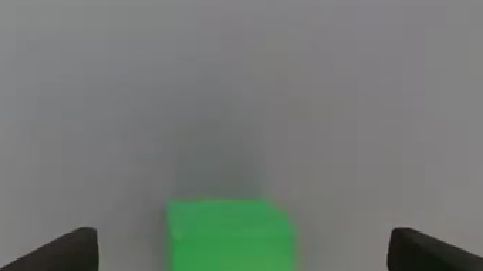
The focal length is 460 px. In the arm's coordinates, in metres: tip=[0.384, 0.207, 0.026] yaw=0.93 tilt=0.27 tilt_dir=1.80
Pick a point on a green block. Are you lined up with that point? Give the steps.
Green block: at (230, 234)
Where the gripper would land: (243, 254)
Gap right in the image ~ -0.004 m
Gap up in the image ~ 0.006 m
Image right, in the arm's axes = (cos(yaw), sin(yaw)) = (cos(0.93), sin(0.93)) = (0.598, 0.802)
Image up, in the arm's axes = (-sin(yaw), cos(yaw)) = (-0.802, 0.598)
Move = gap right * image right + gap up * image up = -0.004 * (0.598, 0.802) + 0.006 * (-0.802, 0.598) = (-0.007, 0.000) m
New position = tip + move = (0.384, 0.207) + (-0.007, 0.000) = (0.377, 0.207) m
Length of the move = sqrt((-0.007)**2 + 0.000**2) = 0.007 m
Lined up (within 0.02 m)? 0.007 < 0.02, so yes
